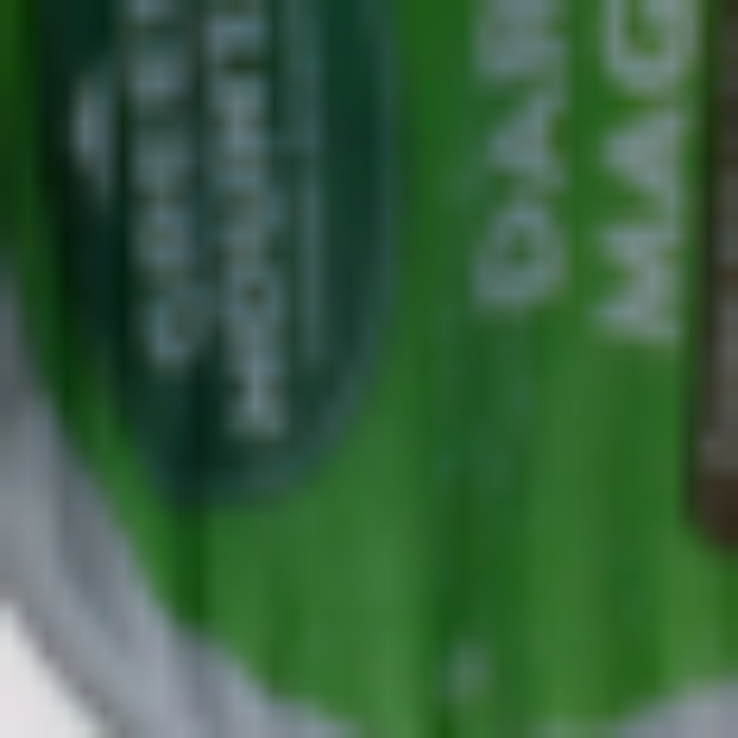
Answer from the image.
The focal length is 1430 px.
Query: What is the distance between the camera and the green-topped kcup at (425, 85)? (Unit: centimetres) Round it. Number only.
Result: 7
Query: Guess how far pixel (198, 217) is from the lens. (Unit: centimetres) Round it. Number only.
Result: 8
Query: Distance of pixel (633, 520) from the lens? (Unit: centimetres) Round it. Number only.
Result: 8
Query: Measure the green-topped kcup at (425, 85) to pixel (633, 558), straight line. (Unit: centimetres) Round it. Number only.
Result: 3
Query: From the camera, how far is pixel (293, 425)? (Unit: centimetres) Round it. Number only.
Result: 8
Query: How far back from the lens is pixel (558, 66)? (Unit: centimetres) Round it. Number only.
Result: 7
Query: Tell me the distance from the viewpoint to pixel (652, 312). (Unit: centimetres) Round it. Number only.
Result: 8
